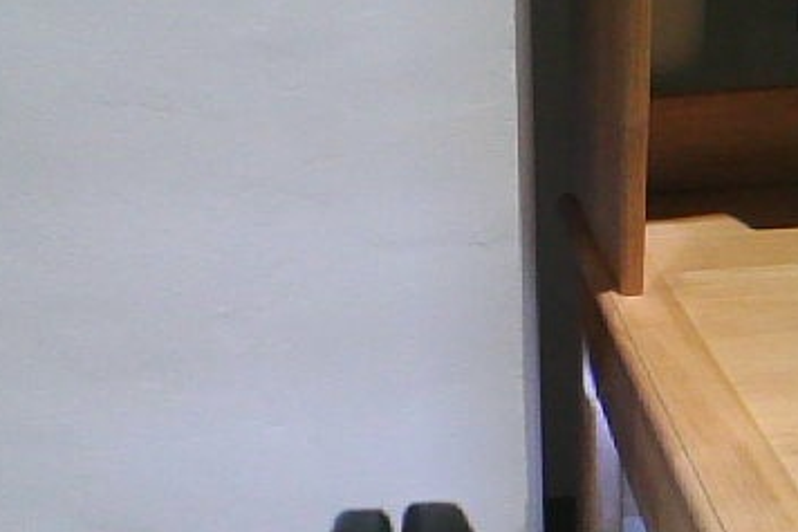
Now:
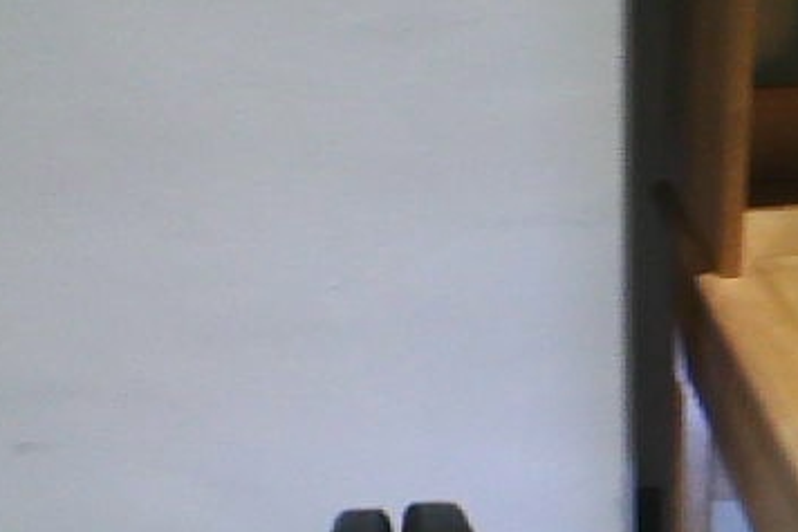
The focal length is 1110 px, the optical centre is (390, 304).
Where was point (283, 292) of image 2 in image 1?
[171, 317]
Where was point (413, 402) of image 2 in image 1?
[312, 428]
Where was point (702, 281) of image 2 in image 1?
[606, 299]
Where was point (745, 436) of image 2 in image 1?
[646, 462]
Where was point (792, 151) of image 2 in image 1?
[696, 161]
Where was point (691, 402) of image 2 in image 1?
[599, 419]
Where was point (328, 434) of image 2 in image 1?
[223, 463]
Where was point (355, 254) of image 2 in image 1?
[246, 276]
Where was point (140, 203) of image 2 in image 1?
[13, 224]
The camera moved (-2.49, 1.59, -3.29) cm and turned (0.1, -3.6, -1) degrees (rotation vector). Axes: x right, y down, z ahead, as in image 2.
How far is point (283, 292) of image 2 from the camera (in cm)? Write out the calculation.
In image 1: (171, 317)
Lens distortion: small
Corrected for the turn = (171, 317) rotated by (-0.1, 3.6, 1) degrees = (242, 316)
Shift in x = 242 - 283 = -41 px
Pixels from centre = 242 - 390 = -148 px
Depth = (focal length × move right - pixels from centre × move ahead) / shift = (1110 × (-2.49) - (-148) × (-3.29)) / (-41) = (-2763.9 - 486.92) / (-41) = -3250.82 / (-41) = 79.3 cm
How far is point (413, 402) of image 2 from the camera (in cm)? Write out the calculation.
In image 1: (312, 428)
Lens distortion: small
Corrected for the turn = (312, 428) rotated by (-0.1, 3.6, 1) degrees = (380, 429)
Shift in x = 380 - 413 = -33 px
Pixels from centre = 380 - 390 = -10 px
Depth = (focal length × move right - pixels from centre × move ahead) / shift = (1110 × (-2.49) - (-10) × (-3.29)) / (-33) = (-2763.9 - 32.9) / (-33) = -2796.8 / (-33) = 84.8 cm
